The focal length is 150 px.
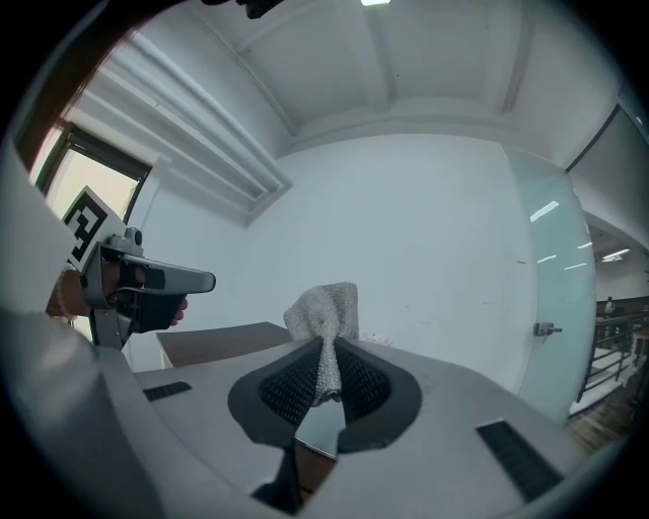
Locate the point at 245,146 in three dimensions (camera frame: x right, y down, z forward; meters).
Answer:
(-0.633, -0.896, 0.960)

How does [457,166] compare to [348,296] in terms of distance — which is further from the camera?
[457,166]

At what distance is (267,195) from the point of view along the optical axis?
1.59 metres

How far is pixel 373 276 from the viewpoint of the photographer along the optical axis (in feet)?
3.21

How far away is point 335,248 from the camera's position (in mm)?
1128

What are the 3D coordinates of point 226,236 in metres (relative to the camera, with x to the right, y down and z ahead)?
(-1.019, -0.248, 1.397)

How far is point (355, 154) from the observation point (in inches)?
50.38

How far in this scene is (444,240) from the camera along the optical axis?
853 mm

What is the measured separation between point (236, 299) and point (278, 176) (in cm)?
128.5

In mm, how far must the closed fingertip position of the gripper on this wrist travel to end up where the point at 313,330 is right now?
18

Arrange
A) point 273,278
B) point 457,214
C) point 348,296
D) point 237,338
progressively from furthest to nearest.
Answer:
point 273,278 → point 457,214 → point 237,338 → point 348,296

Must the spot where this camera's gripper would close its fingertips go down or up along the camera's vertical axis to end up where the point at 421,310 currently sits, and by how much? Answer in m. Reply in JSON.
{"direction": "down", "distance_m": 0.244}

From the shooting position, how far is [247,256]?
4.808ft

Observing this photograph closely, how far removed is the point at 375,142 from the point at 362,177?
19.13 inches

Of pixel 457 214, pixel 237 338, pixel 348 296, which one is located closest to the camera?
pixel 348 296

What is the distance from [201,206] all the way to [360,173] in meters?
1.44

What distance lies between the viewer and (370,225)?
106.6 centimetres

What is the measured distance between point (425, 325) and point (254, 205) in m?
1.96

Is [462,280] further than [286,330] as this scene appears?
No

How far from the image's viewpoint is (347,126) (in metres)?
1.62

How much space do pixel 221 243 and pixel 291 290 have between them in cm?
87.4

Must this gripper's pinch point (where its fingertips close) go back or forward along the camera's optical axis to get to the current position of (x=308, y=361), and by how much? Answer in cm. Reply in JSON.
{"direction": "back", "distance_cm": 2.4}

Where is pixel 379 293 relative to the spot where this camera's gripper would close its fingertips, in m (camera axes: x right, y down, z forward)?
(0.339, 0.151, 0.830)

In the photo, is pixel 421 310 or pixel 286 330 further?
pixel 286 330

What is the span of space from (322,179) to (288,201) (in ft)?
1.29

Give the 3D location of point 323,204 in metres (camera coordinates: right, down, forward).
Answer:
(-0.027, -0.482, 1.261)

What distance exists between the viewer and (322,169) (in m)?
1.37
